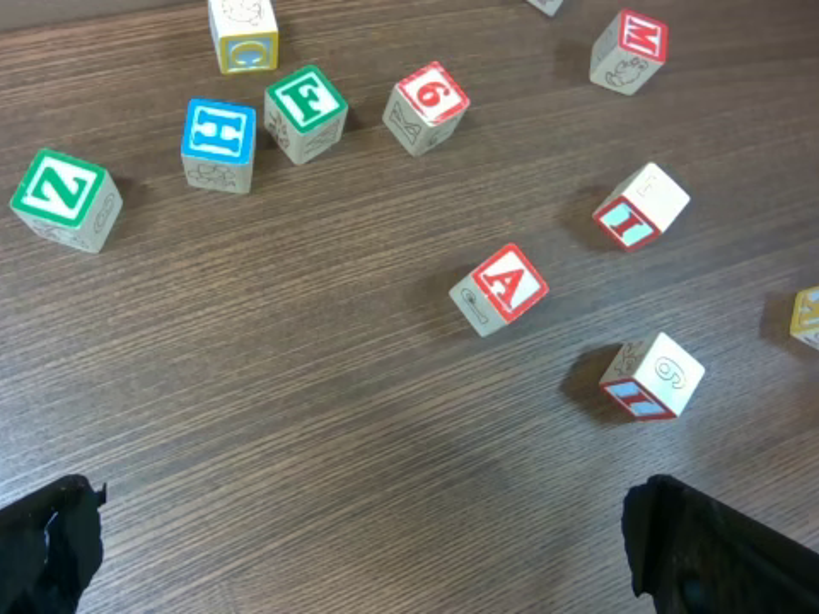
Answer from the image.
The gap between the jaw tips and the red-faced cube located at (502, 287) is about 18 centimeters.
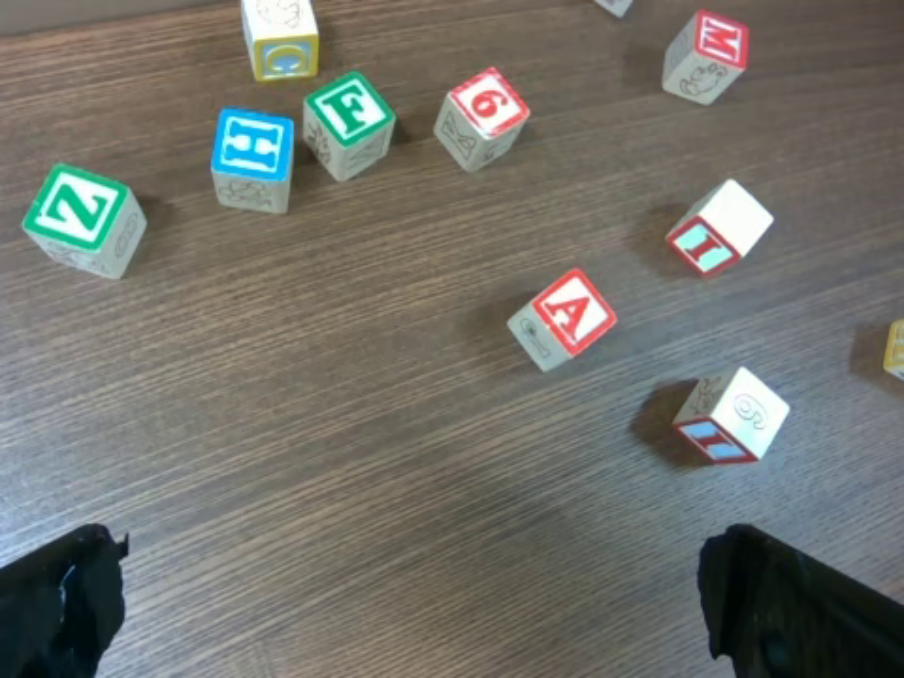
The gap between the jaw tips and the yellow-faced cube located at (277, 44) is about 25 centimeters.
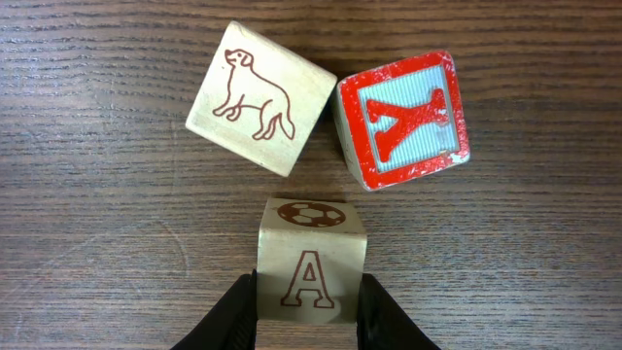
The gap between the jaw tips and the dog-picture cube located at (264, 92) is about 6 centimeters.
